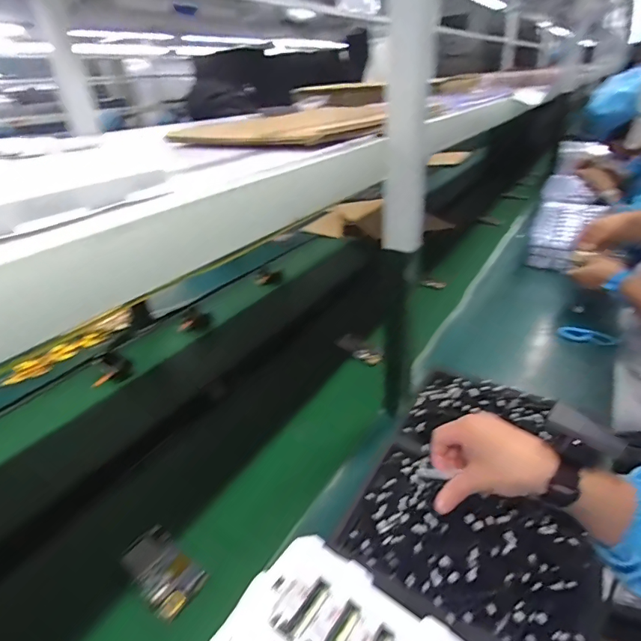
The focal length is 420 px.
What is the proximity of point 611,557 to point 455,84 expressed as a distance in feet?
4.03

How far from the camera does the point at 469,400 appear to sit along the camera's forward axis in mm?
650

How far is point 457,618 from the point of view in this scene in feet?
1.45

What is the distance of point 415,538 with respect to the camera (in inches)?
19.88

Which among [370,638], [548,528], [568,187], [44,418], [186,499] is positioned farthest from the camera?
[568,187]

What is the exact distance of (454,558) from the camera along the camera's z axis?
0.47 m

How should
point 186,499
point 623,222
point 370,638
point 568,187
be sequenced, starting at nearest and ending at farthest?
point 370,638
point 186,499
point 623,222
point 568,187

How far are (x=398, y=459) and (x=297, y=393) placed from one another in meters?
0.33

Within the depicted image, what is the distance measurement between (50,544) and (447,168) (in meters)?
2.63

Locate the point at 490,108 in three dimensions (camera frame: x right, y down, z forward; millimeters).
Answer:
(430, -534, 1067)

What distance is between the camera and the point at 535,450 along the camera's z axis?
16.45 inches

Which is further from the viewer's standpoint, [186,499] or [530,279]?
[530,279]

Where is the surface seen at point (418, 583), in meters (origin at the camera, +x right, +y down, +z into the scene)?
(0.112, 0.302, 0.485)

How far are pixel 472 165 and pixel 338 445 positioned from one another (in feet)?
7.78

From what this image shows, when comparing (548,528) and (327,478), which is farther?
(327,478)

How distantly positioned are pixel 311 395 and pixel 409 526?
0.43m

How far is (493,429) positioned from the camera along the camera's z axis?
0.45 metres

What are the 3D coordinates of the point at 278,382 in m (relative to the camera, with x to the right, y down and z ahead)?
(-0.091, 0.135, 0.922)

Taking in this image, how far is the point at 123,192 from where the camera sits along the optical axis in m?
0.30

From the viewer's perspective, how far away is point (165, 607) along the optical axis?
1.642ft

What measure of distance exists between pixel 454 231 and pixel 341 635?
1309 millimetres

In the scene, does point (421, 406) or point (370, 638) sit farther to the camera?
point (421, 406)

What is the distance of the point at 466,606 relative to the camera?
45.3 cm
